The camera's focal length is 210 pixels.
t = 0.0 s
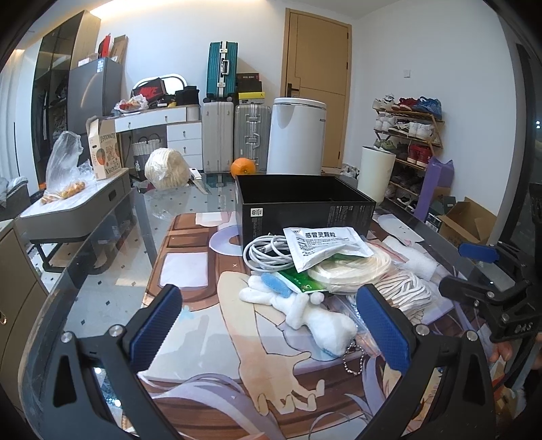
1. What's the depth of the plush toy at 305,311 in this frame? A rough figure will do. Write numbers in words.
sixteen centimetres
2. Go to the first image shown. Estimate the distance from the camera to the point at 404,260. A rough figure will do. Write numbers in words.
nineteen centimetres
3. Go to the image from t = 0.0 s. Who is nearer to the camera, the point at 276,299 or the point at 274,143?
the point at 276,299
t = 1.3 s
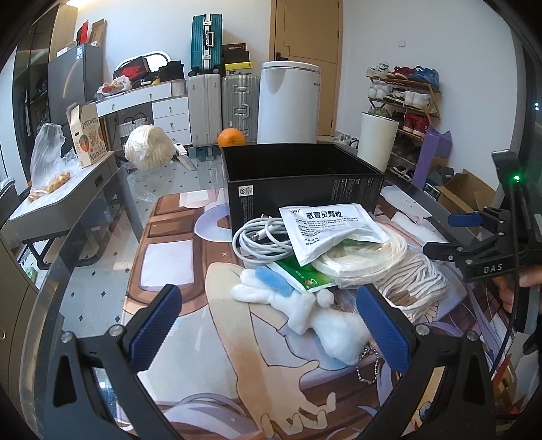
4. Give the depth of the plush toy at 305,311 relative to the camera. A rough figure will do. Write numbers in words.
thirteen centimetres
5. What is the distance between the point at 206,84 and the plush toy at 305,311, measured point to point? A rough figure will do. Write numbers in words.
one hundred ninety-three centimetres
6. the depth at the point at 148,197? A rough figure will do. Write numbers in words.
thirty centimetres
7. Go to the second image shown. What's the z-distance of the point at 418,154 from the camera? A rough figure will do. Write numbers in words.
one hundred twenty-four centimetres
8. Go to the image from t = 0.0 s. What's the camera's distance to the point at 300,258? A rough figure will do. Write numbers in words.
nineteen centimetres
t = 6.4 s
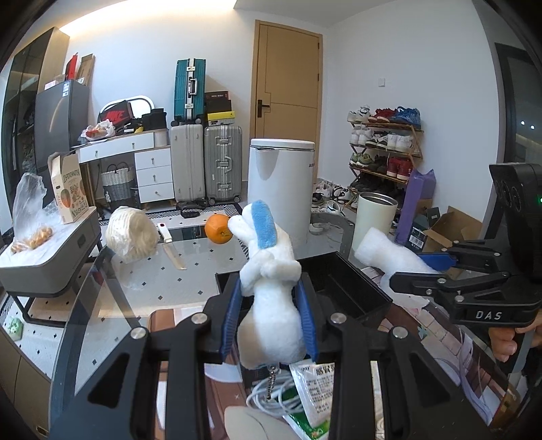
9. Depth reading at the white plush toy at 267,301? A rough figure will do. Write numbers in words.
ten centimetres
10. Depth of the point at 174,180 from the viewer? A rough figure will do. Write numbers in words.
one hundred seventy-one centimetres
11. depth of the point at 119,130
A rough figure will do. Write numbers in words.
one hundred thirty-nine centimetres
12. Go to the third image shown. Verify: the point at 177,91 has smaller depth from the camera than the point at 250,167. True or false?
false
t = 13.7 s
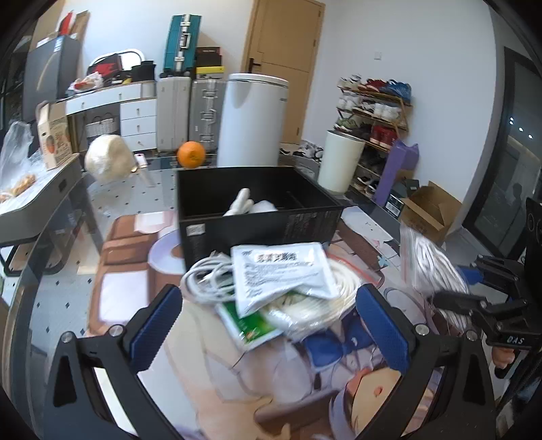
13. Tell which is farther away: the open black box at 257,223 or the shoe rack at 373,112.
the shoe rack
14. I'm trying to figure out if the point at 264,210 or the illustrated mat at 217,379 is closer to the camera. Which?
the illustrated mat at 217,379
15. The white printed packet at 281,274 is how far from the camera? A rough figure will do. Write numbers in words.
seventeen centimetres
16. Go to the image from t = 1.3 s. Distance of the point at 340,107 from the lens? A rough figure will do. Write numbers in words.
two hundred twenty-seven centimetres
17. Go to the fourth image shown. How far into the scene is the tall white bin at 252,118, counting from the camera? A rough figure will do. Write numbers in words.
thirty-eight centimetres
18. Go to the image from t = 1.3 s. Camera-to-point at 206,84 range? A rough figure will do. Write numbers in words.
one hundred forty-five centimetres
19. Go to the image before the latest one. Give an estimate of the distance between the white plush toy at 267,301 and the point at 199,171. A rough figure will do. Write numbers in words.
one hundred eighty-four centimetres
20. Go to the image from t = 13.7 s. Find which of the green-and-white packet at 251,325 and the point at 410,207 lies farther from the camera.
the point at 410,207
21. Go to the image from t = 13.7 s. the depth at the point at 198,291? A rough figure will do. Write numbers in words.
sixteen centimetres
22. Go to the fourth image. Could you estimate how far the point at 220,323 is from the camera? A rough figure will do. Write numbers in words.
seventeen centimetres
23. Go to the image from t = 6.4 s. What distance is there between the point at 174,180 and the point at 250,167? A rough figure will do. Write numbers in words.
one hundred fifty-seven centimetres
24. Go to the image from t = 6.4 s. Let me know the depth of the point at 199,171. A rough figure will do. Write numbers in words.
one hundred seventy-five centimetres
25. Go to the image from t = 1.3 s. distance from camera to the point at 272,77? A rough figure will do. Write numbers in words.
thirty-four centimetres
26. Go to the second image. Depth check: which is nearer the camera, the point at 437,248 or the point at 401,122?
the point at 437,248
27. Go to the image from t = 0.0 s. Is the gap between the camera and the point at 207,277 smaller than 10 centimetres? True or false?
false
